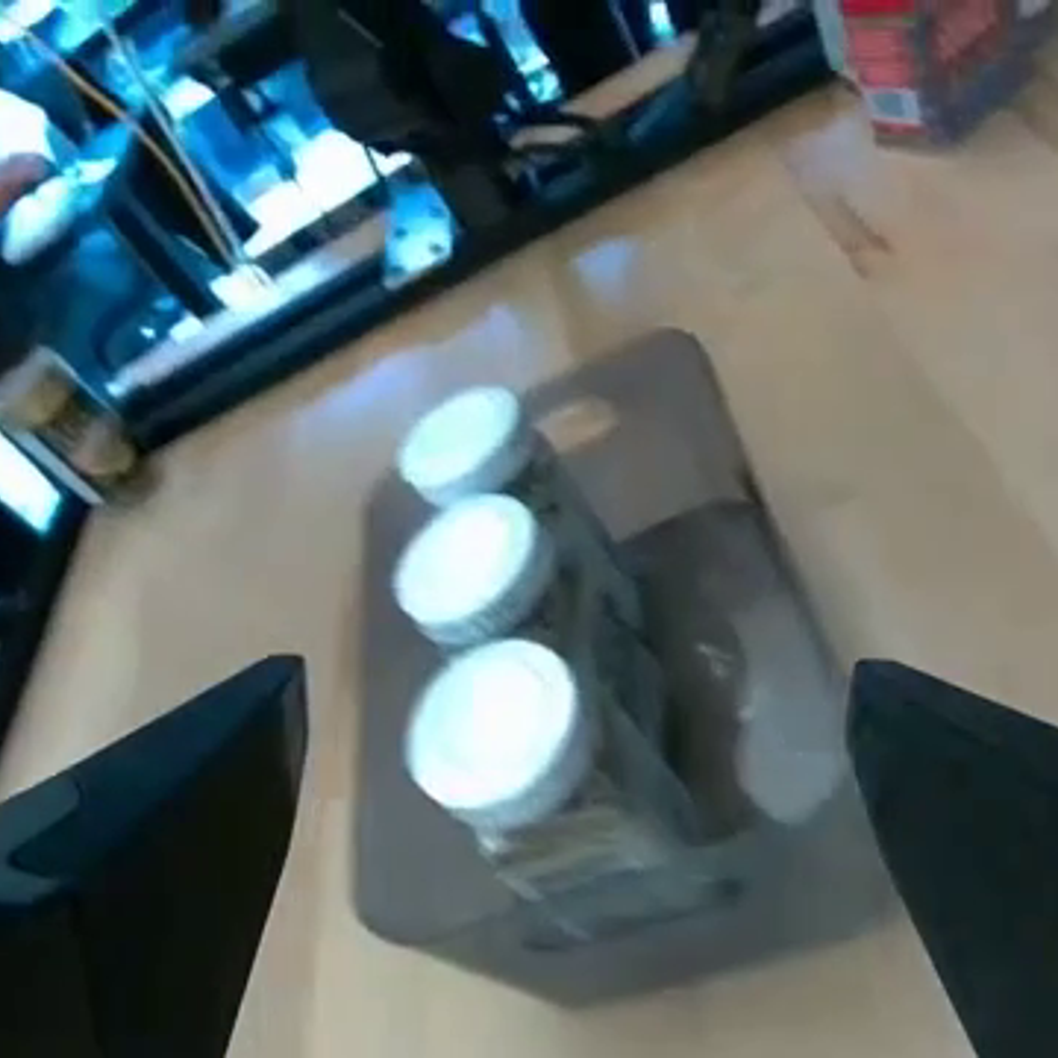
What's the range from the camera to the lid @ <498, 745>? The camera is 22.0 centimeters from the lid @ <498, 745>.
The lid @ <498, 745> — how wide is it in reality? About 4.3 centimeters.
